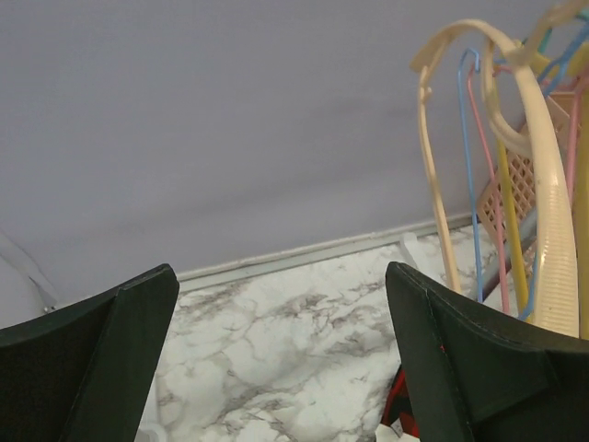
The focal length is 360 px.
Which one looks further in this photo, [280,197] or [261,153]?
[280,197]

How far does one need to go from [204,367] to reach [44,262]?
0.29 metres

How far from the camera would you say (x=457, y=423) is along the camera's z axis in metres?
0.09

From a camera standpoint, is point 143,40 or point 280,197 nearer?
point 143,40

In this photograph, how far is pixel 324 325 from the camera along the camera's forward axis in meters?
0.60

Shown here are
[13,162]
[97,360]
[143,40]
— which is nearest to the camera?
[97,360]

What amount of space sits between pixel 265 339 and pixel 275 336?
17mm

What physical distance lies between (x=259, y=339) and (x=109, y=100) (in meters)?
0.40

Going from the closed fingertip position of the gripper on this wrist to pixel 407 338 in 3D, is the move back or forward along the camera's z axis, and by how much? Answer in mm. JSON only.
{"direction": "back", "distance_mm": 27}

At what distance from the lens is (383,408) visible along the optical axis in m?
0.52

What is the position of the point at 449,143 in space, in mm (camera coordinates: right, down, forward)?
(257, -140, 608)

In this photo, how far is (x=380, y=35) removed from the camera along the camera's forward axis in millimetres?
429

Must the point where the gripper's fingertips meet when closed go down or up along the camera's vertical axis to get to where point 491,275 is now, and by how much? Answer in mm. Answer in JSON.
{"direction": "down", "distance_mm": 49}

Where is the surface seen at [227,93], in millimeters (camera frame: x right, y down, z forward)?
(-84, -158, 429)

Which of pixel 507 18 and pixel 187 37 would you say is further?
pixel 507 18

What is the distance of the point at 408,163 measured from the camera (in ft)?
2.02

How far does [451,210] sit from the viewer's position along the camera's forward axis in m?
0.77

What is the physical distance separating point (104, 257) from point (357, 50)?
0.48 metres

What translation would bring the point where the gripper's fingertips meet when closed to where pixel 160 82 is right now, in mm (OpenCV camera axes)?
(-145, -177, 248)

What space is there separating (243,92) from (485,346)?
0.42 metres

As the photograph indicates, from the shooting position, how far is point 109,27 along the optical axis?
1.115 feet

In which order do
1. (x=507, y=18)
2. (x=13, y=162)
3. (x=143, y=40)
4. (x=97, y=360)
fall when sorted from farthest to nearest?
1. (x=507, y=18)
2. (x=13, y=162)
3. (x=143, y=40)
4. (x=97, y=360)

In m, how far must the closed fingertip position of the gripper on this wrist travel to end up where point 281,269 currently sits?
0.52

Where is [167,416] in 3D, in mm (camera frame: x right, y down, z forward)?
(-182, 267, 500)

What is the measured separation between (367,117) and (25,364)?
50.9cm

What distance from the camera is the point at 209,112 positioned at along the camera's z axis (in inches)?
17.36

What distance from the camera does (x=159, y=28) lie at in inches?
13.97
